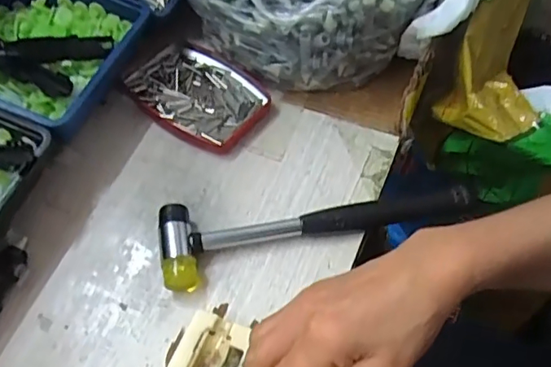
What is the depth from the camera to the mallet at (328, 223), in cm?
38.5
